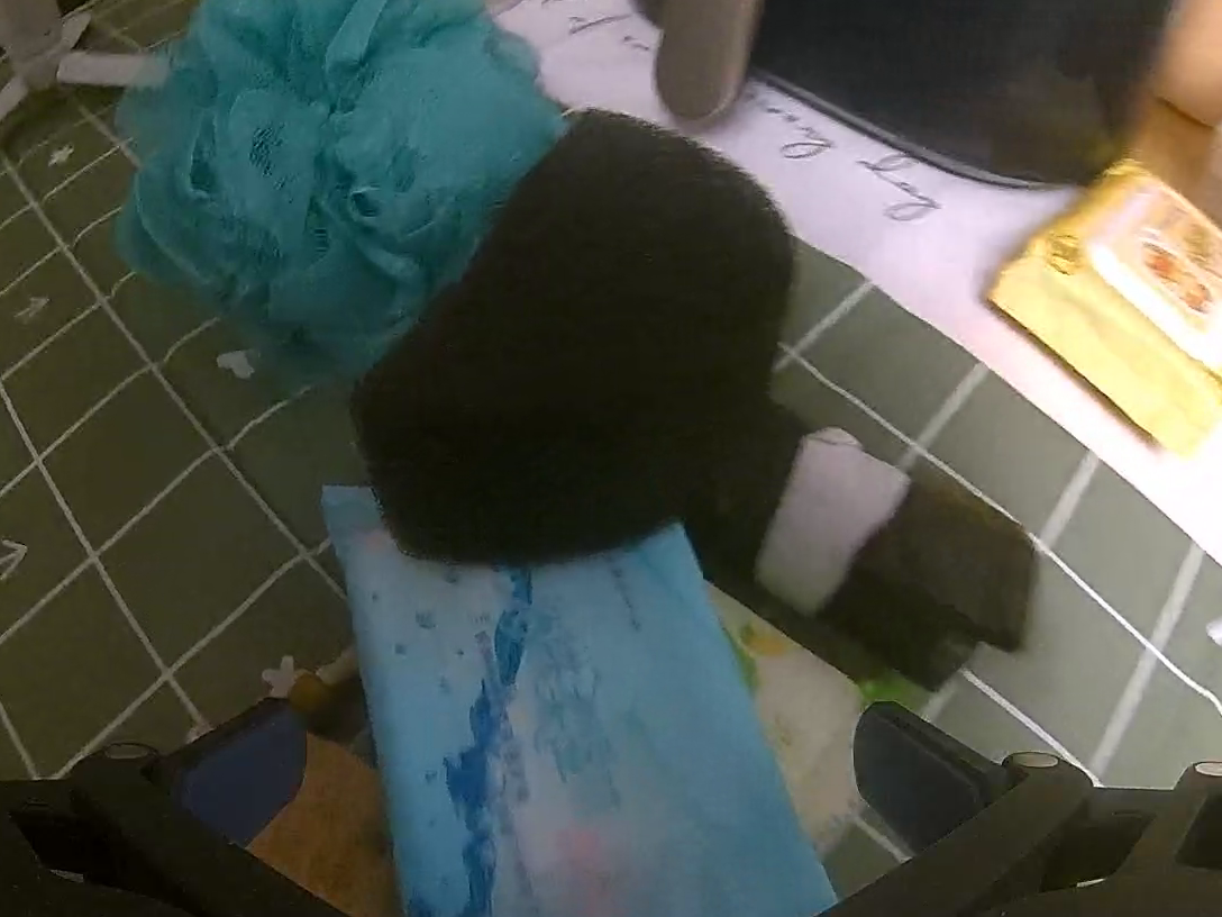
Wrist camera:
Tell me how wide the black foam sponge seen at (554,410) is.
6.3 cm
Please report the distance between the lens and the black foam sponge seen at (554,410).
15.1 cm
